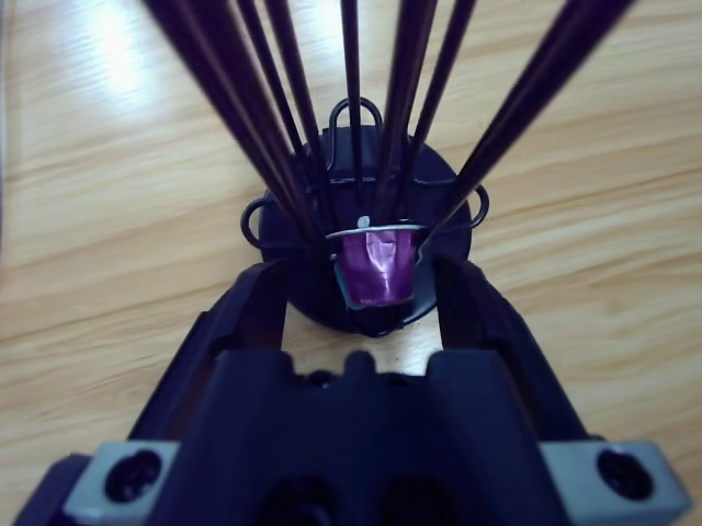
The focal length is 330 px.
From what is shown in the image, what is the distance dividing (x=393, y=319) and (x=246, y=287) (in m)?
0.089

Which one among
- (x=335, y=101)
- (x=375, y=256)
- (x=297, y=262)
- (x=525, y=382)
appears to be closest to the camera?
(x=525, y=382)

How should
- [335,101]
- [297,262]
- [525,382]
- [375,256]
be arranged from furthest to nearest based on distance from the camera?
[335,101], [297,262], [375,256], [525,382]

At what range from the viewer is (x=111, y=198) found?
0.583 ft

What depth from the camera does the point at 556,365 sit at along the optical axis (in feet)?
0.543

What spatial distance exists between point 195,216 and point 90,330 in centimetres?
8.0

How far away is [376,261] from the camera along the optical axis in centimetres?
10.3

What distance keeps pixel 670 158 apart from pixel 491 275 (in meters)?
0.127

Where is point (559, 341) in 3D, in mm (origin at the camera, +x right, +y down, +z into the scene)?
(103, 33, 167)

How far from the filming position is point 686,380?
0.164 m

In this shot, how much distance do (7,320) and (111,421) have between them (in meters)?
0.082

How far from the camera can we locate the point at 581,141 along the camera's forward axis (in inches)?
7.18

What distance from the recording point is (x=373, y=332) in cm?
16.2

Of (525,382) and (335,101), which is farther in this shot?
(335,101)

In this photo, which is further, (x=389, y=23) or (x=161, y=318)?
(x=389, y=23)

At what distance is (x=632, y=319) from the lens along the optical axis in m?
0.169

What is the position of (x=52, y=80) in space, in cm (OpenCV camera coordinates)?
(-18.5, -11.9, 18.8)

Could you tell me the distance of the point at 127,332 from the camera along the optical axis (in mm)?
168

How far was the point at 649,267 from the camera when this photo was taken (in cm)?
17.3

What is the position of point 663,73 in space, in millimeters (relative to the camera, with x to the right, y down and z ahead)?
(184, -124, 189)

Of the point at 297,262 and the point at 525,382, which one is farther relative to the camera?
the point at 297,262

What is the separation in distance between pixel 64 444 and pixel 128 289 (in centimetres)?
8.4

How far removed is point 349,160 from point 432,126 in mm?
54
